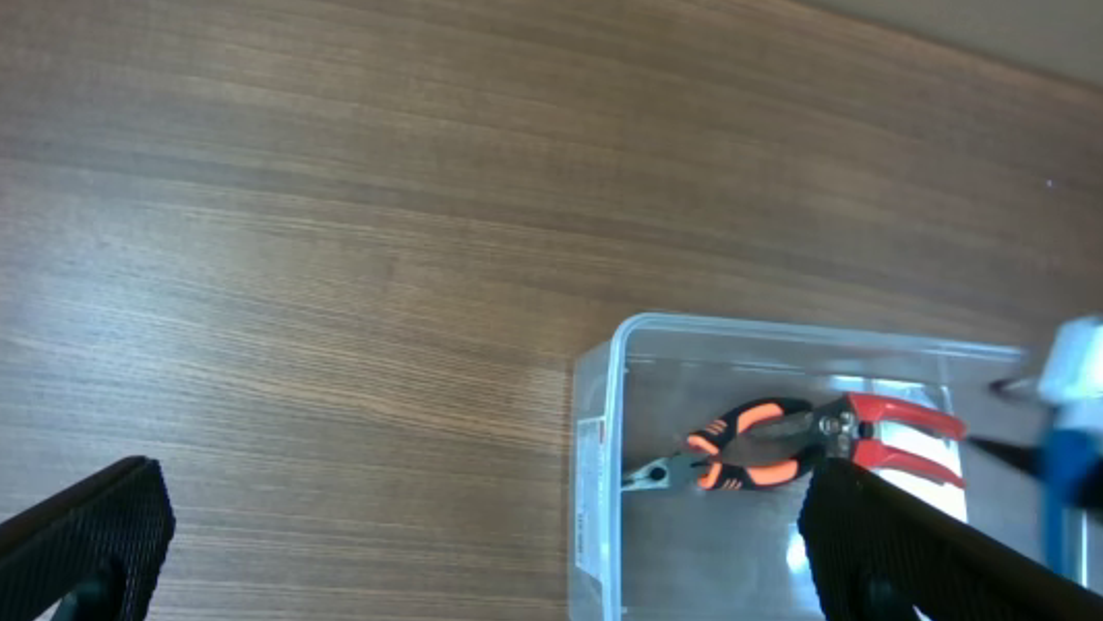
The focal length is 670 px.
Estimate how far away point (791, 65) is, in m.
0.528
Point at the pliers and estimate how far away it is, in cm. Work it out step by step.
Location: (760, 448)
Opposite edges: (793, 401), (793, 479)
Size in the image = 479 - 401 = 78 px
Actual size ≈ 5.0 cm
Depth = focal length * actual size / size in the image = 670 * 5.0 / 78 = 42.9 cm
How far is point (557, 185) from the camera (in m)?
0.463
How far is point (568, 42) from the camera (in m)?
0.494
